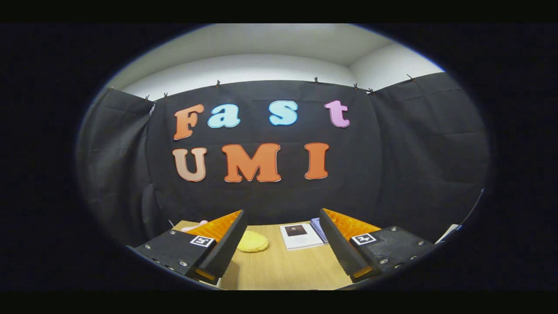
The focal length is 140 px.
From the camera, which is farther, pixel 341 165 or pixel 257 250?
pixel 341 165

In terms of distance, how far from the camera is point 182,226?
76.4 cm

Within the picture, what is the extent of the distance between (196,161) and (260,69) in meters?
1.802

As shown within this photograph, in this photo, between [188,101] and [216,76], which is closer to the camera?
[188,101]

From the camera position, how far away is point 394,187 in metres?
0.969

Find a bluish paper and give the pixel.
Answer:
[318,227]

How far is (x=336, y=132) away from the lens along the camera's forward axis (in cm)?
103.1

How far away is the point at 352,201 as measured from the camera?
1037mm

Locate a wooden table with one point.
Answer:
(283, 270)

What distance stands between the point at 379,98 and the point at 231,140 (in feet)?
4.623

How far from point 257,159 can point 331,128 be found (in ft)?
2.010

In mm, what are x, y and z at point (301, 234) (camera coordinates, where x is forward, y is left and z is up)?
(733, -106, -484)

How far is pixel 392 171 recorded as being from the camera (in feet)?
3.298

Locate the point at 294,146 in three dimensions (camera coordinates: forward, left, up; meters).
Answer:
(0.978, -0.074, 0.126)

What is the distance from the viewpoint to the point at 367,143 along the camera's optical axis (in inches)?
42.36

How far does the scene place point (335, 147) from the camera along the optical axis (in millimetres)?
1026

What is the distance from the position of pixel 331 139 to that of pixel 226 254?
3.484 feet

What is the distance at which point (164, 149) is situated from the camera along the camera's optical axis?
32.38 inches

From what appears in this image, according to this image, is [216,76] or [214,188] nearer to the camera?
[214,188]
